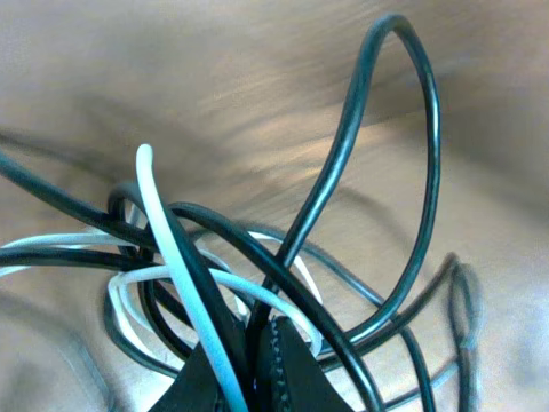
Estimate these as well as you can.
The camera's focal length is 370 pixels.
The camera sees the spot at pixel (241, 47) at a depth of 30.4 centimetres.
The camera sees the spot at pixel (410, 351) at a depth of 28.2 centimetres.
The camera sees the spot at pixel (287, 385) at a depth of 6.3 centimetres.
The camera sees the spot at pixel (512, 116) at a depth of 36.7 centimetres.
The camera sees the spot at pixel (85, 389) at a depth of 21.8 centimetres.
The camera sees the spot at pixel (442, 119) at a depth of 34.2 centimetres.
